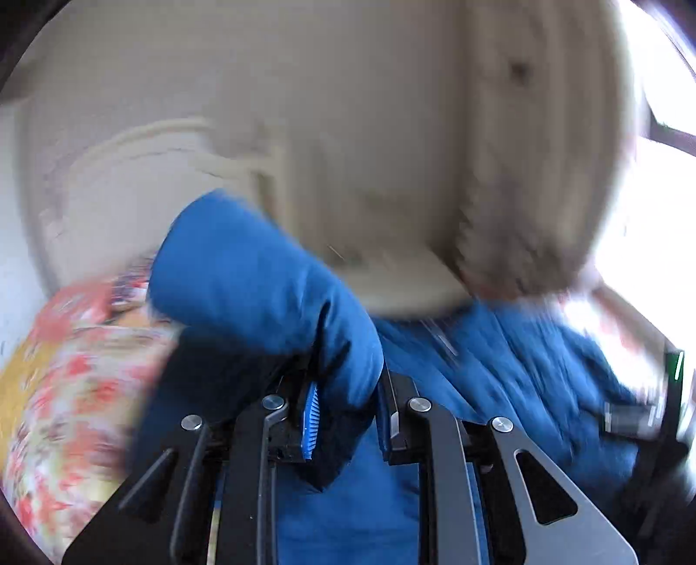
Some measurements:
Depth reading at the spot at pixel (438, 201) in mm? around 1037 mm
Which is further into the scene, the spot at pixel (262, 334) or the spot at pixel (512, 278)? the spot at pixel (512, 278)
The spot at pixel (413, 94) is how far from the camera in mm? around 811 mm
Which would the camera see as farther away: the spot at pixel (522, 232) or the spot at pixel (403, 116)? the spot at pixel (403, 116)
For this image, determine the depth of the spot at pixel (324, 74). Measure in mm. around 745 mm
